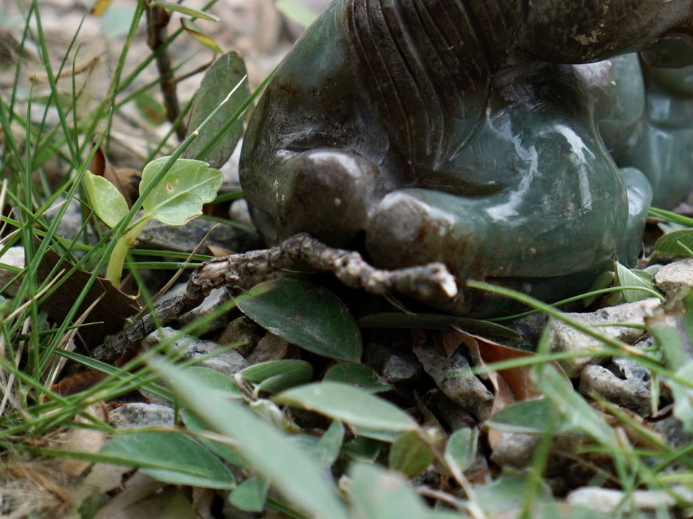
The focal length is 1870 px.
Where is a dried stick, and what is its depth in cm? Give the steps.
Location: (270, 265)
Edge pixels: (96, 349), (442, 265)
Span in pixels = √((442 - 96)² + (349 - 265)²) = 356 px
True span ≈ 5.4 cm
Depth = focal length × true span / span in pixels = 1870 × 5.4 / 356 = 28.4 cm
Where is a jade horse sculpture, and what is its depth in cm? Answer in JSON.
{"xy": [503, 77], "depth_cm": 29.6}
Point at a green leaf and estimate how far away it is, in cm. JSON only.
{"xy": [262, 450], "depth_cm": 23.0}
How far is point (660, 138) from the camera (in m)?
0.340
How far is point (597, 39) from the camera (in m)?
0.288
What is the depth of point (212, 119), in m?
0.312
